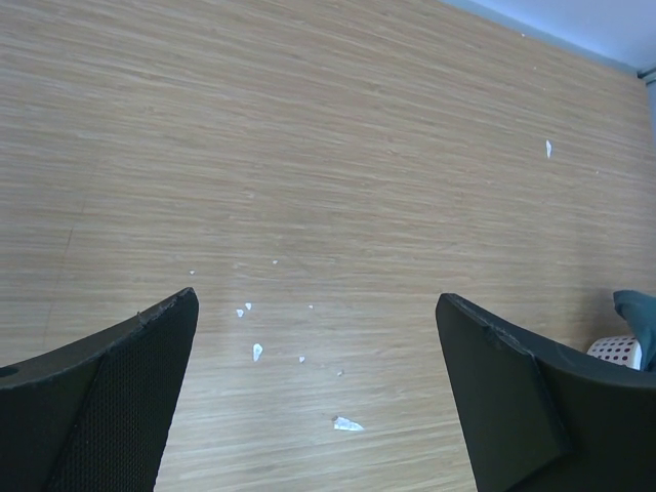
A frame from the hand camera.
depth of the spot at x=169, y=360
In millimetres, please.

That's 120 mm.

In this picture, how far from the camera is the spot at x=74, y=370 in millimetres?

Looks like 74 mm.

Tell which is farther away: the spot at x=370, y=15 or the spot at x=41, y=411.

Looks like the spot at x=370, y=15.

Let me know the depth of the spot at x=140, y=153. In millimetres, please.

373 mm or so.

Say how far the spot at x=350, y=429 is from the spot at x=169, y=360. In millimetres, please.

It's about 344 mm.

